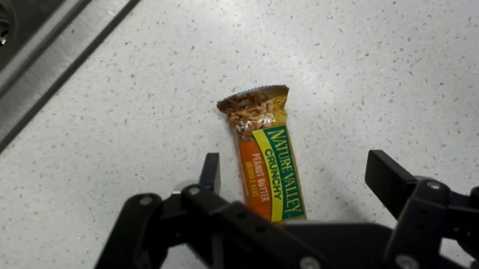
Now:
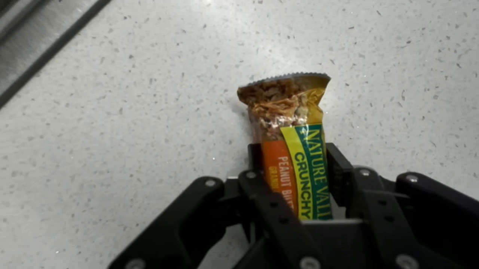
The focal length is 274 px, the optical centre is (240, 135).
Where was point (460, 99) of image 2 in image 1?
[413, 102]
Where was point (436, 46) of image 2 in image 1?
[391, 57]
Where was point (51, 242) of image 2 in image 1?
[74, 230]
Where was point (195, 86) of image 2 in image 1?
[186, 98]
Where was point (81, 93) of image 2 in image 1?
[93, 108]
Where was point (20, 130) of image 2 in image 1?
[45, 140]
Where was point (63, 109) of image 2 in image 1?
[79, 121]
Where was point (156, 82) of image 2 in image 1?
[154, 96]
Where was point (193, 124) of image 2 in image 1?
[186, 131]
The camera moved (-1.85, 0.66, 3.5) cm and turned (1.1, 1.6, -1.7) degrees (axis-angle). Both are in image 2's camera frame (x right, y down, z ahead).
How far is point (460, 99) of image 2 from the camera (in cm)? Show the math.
In image 1: (413, 102)
Lens distortion: small
Corrected for the turn = (413, 102) rotated by (-1.1, -1.6, 1.7) degrees = (403, 113)
Parallax in x = 403 - 460 = -57 px
Pixels from centre = 403 - 240 = 163 px
Depth = (focal length * move right - pixels from centre * move ahead) / parallax = (274 * (-1.85) - 163 * 3.5) / (-57) = (-506.9 - 570.5) / (-57) = -1077.4 / (-57) = 18.9 cm
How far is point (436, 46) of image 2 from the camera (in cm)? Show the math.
In image 1: (391, 57)
Lens distortion: small
Corrected for the turn = (391, 57) rotated by (-1.1, -1.6, 1.7) degrees = (383, 68)
Parallax in x = 383 - 436 = -53 px
Pixels from centre = 383 - 240 = 143 px
Depth = (focal length * move right - pixels from centre * move ahead) / parallax = (274 * (-1.85) - 143 * 3.5) / (-53) = (-506.9 - 500.5) / (-53) = -1007.4 / (-53) = 19.0 cm
